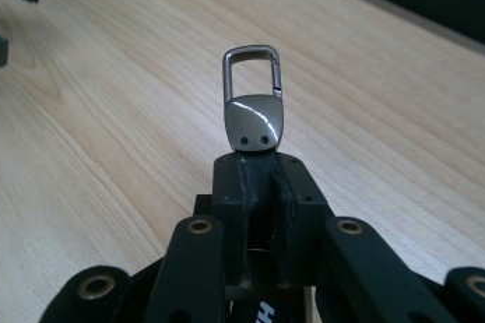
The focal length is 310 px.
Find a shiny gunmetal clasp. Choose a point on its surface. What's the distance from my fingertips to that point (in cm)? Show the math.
Where the fingertips would meet: at (254, 178), depth: about 11.2 cm
Shiny gunmetal clasp: at (253, 111), depth: about 9.1 cm
Ahead = object depth - fingertip depth = 9.1 - 11.2 = -2.1 cm
Right of the fingertips: about -0.2 cm
Down from the fingertips: about -2.1 cm
Distance = sqrt(ahead^2 + right^2 + down^2) = sqrt((-2.1)^2 + (-0.2)^2 + (-2.1)^2) = 3.0 cm
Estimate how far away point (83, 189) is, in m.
0.177
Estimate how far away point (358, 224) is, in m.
0.073
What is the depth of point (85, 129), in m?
0.194
